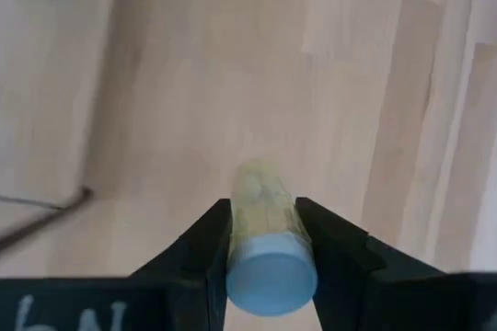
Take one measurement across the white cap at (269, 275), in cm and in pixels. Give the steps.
Physical size ≈ 2.4 cm
Opposite edges: (226, 283), (314, 267)
Size in pixels = √((314 - 226)² + (283 - 267)²) = 89 px
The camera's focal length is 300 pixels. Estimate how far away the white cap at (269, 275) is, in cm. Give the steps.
Depth = focal length × physical size / size in pixels = 300 × 2.4 / 89 = 8.1 cm
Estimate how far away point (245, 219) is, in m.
0.094
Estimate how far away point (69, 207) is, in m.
0.214
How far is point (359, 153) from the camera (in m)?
0.299
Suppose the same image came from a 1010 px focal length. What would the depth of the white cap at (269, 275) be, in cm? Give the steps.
Depth = focal length × physical size / size in pixels = 1010 × 2.4 / 89 = 27.2 cm
